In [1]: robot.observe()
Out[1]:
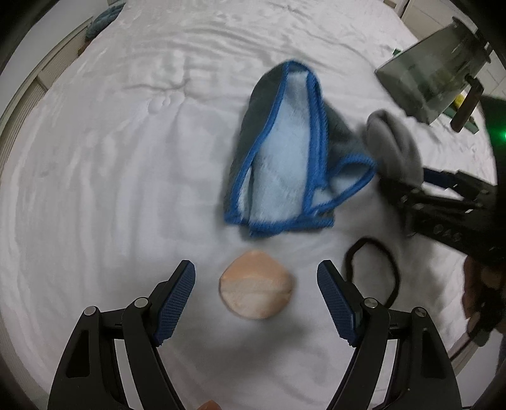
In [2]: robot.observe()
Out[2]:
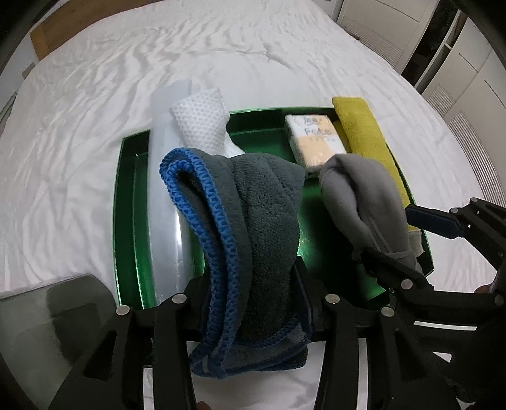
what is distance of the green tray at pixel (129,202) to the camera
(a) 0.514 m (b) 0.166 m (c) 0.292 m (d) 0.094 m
b
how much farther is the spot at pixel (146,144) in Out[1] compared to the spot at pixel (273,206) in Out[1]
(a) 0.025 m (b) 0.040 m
b
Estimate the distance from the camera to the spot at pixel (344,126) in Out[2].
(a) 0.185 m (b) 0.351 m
a
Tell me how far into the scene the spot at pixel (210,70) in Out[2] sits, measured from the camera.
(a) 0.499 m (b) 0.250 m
b
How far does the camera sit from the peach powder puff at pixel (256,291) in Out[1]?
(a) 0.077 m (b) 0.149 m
b
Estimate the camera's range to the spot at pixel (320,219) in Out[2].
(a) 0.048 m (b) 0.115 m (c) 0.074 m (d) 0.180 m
d
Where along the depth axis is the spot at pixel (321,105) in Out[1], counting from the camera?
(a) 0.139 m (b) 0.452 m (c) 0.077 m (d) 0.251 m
a
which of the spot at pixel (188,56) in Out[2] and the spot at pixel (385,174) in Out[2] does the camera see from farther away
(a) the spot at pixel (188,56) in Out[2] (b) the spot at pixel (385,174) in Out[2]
a
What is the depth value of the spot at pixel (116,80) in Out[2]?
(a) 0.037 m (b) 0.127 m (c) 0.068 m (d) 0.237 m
d
